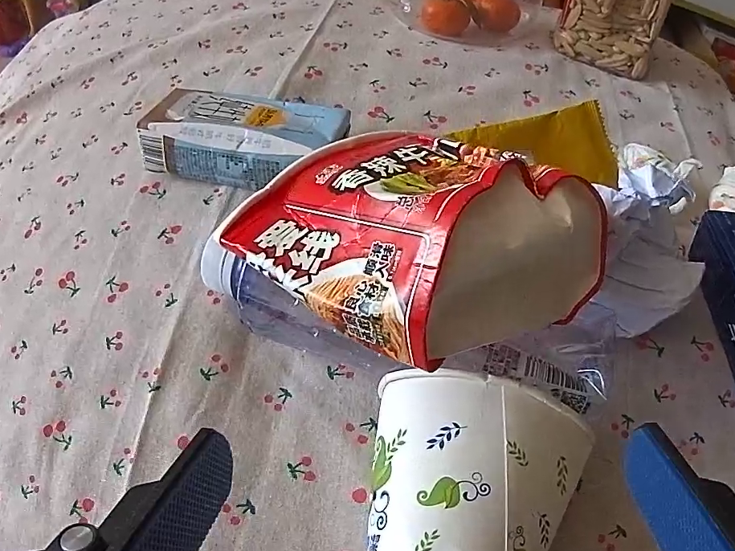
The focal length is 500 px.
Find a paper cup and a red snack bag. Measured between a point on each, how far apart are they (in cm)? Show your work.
Paper cup: pixel (476, 459), depth ≈ 15.3 cm
Red snack bag: pixel (427, 249), depth ≈ 12.8 cm
Gap across the image ≈ 6.6 cm
Depth gap = 15.3 - 12.8 = 2.5 cm
Total distance = √(gap across the image² + depth gap²) = √(6.6² + 2.5²) = 7.1 cm
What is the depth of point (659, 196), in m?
0.188
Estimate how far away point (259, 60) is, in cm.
32.8
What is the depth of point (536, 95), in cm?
33.7
